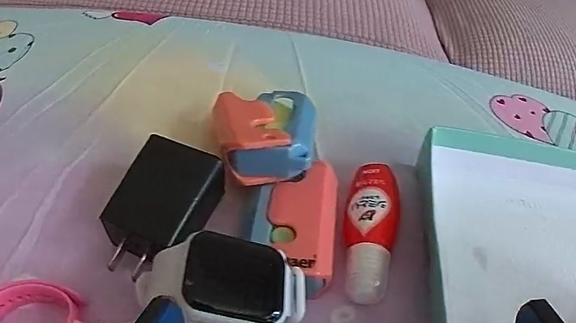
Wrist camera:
<question>A person stands opposite the camera, facing it. Is 'reach left from the red-capped tube' the right advice for getting the white smartwatch?
A: yes B: no</question>
<answer>B</answer>
<question>If this photo were mirrored left-to-right, would the black charger appear on the right or left of the red-capped tube?
A: right B: left</question>
<answer>A</answer>
<question>If one arm comes in from the left edge of the photo and another from the right, which arm is nearer to the black charger, right or left?
A: left B: right</question>
<answer>A</answer>
<question>With a dark bar growing down from the image's top, would the white smartwatch stay uncovered longer than the red-capped tube?
A: yes B: no</question>
<answer>A</answer>
<question>If this scene were split into depth-ordered layers for compositing, would the layer for the white smartwatch sit above the layer for the red-capped tube?
A: no B: yes</question>
<answer>B</answer>
<question>If the red-capped tube and the white smartwatch swapped places, would the red-capped tube end up closer to the camera than it is now?
A: no B: yes</question>
<answer>B</answer>
